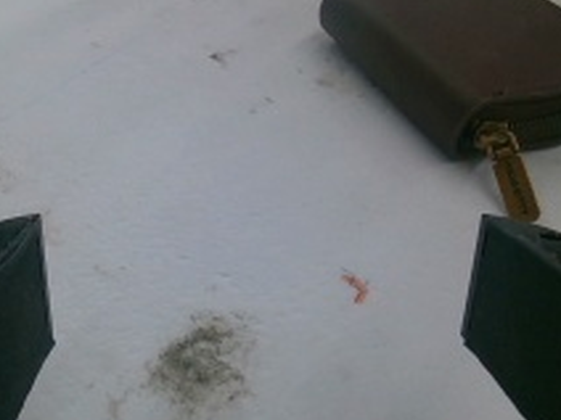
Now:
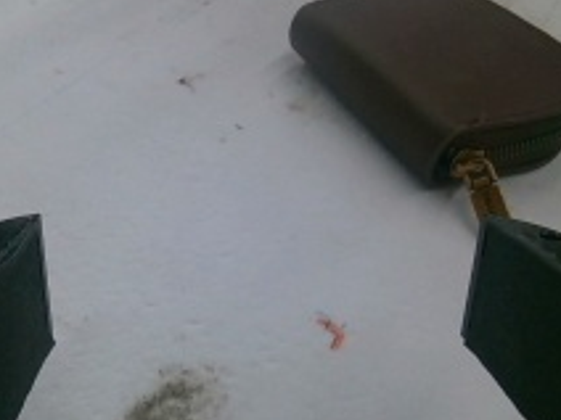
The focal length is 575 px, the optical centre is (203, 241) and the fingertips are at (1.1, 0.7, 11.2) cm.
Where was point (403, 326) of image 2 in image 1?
[424, 284]
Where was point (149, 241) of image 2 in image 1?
[182, 201]
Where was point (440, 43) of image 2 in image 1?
[467, 22]
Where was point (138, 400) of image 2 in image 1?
[172, 342]
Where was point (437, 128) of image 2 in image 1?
[462, 101]
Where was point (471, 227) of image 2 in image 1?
[493, 198]
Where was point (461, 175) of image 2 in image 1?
[485, 146]
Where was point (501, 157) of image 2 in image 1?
[524, 130]
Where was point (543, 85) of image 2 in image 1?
out of view
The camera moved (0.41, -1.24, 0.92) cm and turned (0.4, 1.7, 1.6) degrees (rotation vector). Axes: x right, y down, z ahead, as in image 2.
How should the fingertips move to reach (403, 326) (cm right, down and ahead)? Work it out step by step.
In image 1: (424, 284)
Lens distortion: small
Corrected for the turn = (424, 284) rotated by (-0.4, -1.7, -1.6) degrees = (406, 282)
Disparity in y = 282 - 326 = -44 px
Pixels from centre = 282 - 241 = 41 px
Depth = (focal length * move down - pixels from centre * move ahead) / disparity = (575 * (-1.24) - 41 * 0.92) / (-44) = (-713 - 37.72) / (-44) = -750.72 / (-44) = 17.1 cm
Right of the camera = (x - centre x) * depth / focal length = (403 - 203) * 17.1 / 575 = 5.9 cm
Down from the camera = (y - centre y) * depth / focal length = (326 - 241) * 17.1 / 575 = 2.5 cm
From the fingertips = (right, down, depth) - fingertips = (5.9, 2.5, 17.1) - (1.1, 0.7, 11.2) = (4.8, 1.8, 5.9) cm
Is that point where the fingertips would close? no
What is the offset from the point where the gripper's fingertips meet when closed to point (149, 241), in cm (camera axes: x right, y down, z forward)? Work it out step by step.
In image 1: (182, 201)
Lens distortion: small
Corrected for the turn = (182, 201) rotated by (-0.4, -1.7, -1.6) degrees = (164, 206)
Disparity in y = 206 - 241 = -35 px
Pixels from centre = 206 - 241 = -35 px
Depth = (focal length * move down - pixels from centre * move ahead) / disparity = (575 * (-1.24) - (-35) * 0.92) / (-35) = (-713 - (-32.2)) / (-35) = -680.8 / (-35) = 19.5 cm
Right of the camera = (x - centre x) * depth / focal length = (149 - 203) * 19.5 / 575 = -1.8 cm
Down from the camera = (y - centre y) * depth / focal length = (241 - 241) * 19.5 / 575 = 0.0 cm
From the fingertips = (right, down, depth) - fingertips = (-1.8, 0.0, 19.5) - (1.1, 0.7, 11.2) = (-2.9, -0.7, 8.3) cm
Is that point where the fingertips would close? no
